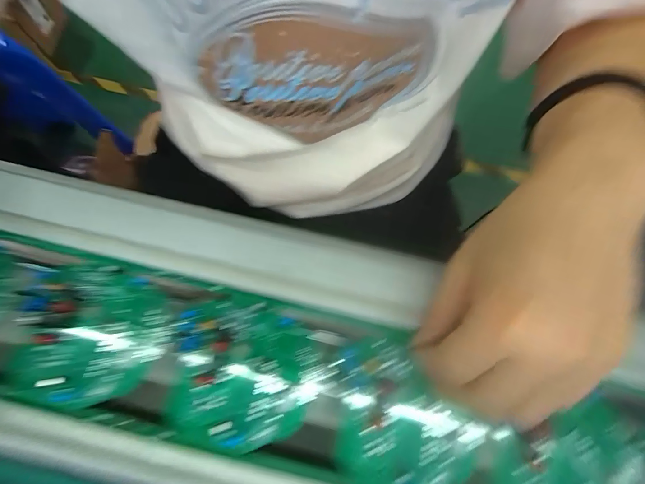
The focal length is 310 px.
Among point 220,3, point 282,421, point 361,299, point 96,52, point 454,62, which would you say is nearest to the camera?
point 220,3

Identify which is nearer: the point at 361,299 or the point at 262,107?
the point at 262,107

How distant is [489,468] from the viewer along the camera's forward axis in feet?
0.604

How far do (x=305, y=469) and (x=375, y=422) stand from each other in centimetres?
4.9

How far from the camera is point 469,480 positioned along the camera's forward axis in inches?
7.22

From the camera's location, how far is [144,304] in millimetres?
208

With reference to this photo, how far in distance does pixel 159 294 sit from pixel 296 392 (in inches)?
4.38

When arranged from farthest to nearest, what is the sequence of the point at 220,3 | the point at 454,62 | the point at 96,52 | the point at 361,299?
the point at 96,52 → the point at 361,299 → the point at 454,62 → the point at 220,3

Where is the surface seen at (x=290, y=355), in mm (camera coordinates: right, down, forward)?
(-21, 73, 203)

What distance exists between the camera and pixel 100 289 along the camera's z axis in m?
0.210

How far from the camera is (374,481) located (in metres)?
0.181

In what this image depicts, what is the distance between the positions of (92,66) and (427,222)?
1301mm

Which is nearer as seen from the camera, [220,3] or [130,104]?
[220,3]

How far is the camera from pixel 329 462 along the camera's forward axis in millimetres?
184

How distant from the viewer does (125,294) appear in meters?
0.210

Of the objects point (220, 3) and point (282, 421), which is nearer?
point (220, 3)

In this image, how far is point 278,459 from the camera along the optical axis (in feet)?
0.615

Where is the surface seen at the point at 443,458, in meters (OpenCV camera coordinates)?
(0.072, 0.129, 0.187)

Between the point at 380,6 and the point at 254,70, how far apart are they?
3.34 inches

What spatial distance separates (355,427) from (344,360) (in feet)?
0.125

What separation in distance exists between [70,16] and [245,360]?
1.478 metres

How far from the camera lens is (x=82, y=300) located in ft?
0.675

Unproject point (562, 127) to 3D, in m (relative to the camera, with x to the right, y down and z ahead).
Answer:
(0.130, -0.062, 0.170)
